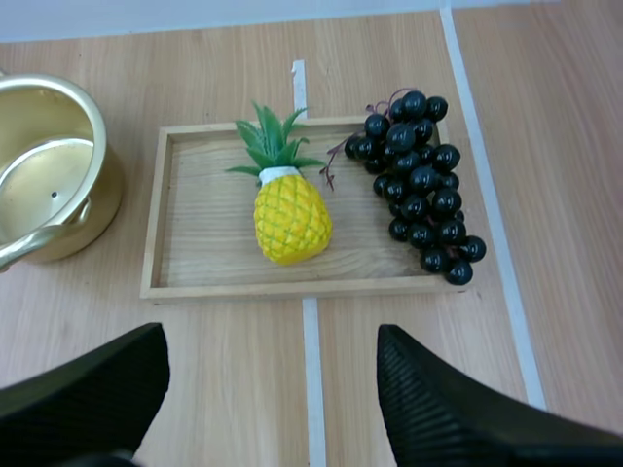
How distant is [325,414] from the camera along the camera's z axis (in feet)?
0.929

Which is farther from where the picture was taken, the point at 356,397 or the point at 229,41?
the point at 229,41

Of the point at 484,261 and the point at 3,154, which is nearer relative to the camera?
the point at 484,261

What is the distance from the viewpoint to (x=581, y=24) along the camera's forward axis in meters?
0.396

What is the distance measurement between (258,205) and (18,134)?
0.837ft

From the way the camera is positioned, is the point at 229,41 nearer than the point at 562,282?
No

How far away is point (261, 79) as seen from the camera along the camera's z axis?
0.392m

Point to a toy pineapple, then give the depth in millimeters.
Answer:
(289,219), 266 millimeters

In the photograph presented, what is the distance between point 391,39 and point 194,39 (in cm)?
21.7

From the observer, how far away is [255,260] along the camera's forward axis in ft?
1.042

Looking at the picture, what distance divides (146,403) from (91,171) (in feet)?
0.769

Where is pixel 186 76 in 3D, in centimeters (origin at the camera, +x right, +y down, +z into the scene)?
(-13.5, -17.1, 39.8)

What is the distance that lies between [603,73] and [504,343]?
296mm

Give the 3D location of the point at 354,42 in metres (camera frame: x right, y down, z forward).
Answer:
(0.044, -0.210, 0.403)

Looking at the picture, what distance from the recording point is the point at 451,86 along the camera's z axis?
0.378 m

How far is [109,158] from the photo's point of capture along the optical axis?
31.8 centimetres

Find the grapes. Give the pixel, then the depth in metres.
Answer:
(421,186), 0.281 metres

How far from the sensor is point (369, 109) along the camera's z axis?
1.146ft

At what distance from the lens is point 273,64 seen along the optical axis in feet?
1.306
